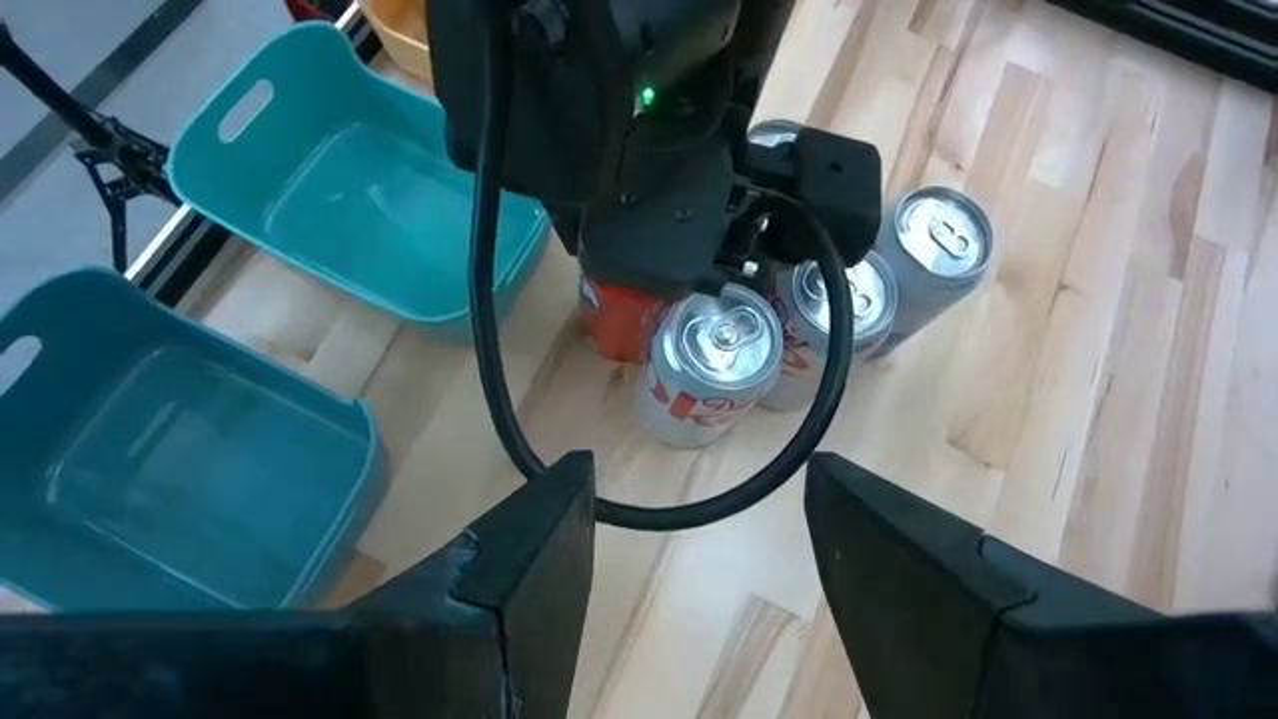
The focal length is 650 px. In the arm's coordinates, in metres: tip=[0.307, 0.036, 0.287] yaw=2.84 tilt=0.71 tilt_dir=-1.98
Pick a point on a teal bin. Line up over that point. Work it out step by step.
Teal bin: pixel (308, 160)
Spot straight below the gripper: (617, 571)
Gap right in the image: about -0.219 m
Gap up in the image: about 0.267 m
Image right, in the arm's axes = (cos(yaw), sin(yaw)) = (cos(2.84), sin(2.84)) = (-0.955, 0.297)
Image up, in the arm's axes = (-sin(yaw), cos(yaw)) = (-0.297, -0.955)
Move = gap right * image right + gap up * image up = -0.219 * (-0.955, 0.297) + 0.267 * (-0.297, -0.955) = (0.130, -0.320) m
New position = tip + move = (0.307, 0.036) + (0.130, -0.320) = (0.437, -0.284) m
Length of the move = sqrt(0.130^2 + (-0.320)^2) = 0.345 m
Lined up before the move (within 0.02 m)? 0.345 >= 0.02, so no
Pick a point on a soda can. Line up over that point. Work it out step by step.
Soda can: pixel (711, 368)
Spot straight below the gripper: (617, 571)
Gap right in the image: about 0.036 m
Gap up in the image: about 0.085 m
Image right, in the arm's axes = (cos(yaw), sin(yaw)) = (cos(2.84), sin(2.84)) = (-0.955, 0.297)
Image up, in the arm's axes = (-sin(yaw), cos(yaw)) = (-0.297, -0.955)
Move = gap right * image right + gap up * image up = 0.036 * (-0.955, 0.297) + 0.085 * (-0.297, -0.955) = (-0.060, -0.070) m
New position = tip + move = (0.307, 0.036) + (-0.060, -0.070) = (0.247, -0.034) m
Length of the move = sqrt((-0.060)^2 + (-0.070)^2) = 0.092 m
Lined up before the move (within 0.02 m)? 0.092 >= 0.02, so no
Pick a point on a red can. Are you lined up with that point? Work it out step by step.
Red can: pixel (620, 310)
Spot straight below the gripper: (617, 571)
Gap right in the image: about -0.006 m
Gap up in the image: about 0.126 m
Image right, in the arm's axes = (cos(yaw), sin(yaw)) = (cos(2.84), sin(2.84)) = (-0.955, 0.297)
Image up, in the arm's axes = (-sin(yaw), cos(yaw)) = (-0.297, -0.955)
Move = gap right * image right + gap up * image up = -0.006 * (-0.955, 0.297) + 0.126 * (-0.297, -0.955) = (-0.032, -0.122) m
New position = tip + move = (0.307, 0.036) + (-0.032, -0.122) = (0.275, -0.086) m
Length of the move = sqrt((-0.032)^2 + (-0.122)^2) = 0.126 m
Lined up (within 0.02 m)? 0.126 >= 0.02, so no
